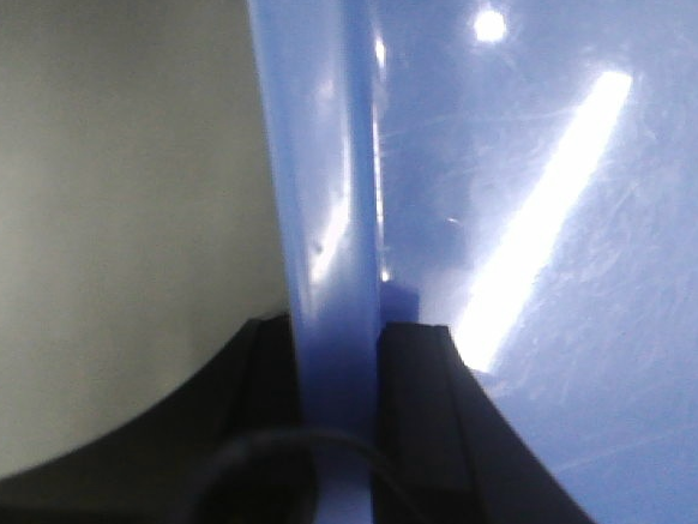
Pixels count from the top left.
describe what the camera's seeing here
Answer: A close-up of dark gripper fingers at the bottom by a shiny blue raised edge, with a scuffed glossy blue surface on the right and a plain greyish area on the left.
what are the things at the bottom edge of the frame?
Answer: They look like the dark fingers of the gripper.
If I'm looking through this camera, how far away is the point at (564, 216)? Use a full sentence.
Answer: From where the picture was taken, the point at (564, 216) is about 12.4 cm away.
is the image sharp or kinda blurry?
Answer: Fairly soft and blurry
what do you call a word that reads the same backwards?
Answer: A palindrome
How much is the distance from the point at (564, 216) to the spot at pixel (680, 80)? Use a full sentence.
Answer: The point at (564, 216) and the spot at pixel (680, 80) sit about 3.4 cm from each other.
